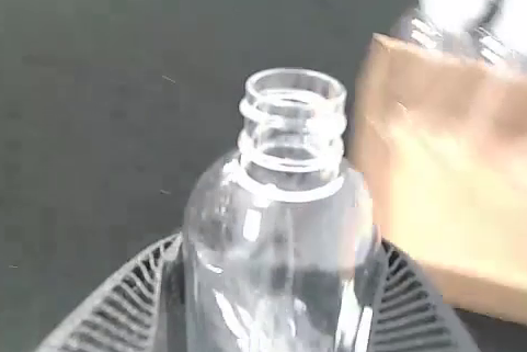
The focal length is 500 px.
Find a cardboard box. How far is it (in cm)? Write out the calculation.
Position in the image: (487, 206)
Edges: (463, 307), (521, 75)
Apparent size = √((521 − 463)² + (307 − 75)²) = 239 px
Real size ≈ 15.9 cm
Depth = focal length × real size ÷ apparent size = 500 × 15.9 ÷ 239 = 33.3 cm
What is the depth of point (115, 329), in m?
0.092
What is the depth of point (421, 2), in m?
0.426
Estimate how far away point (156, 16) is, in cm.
40.3
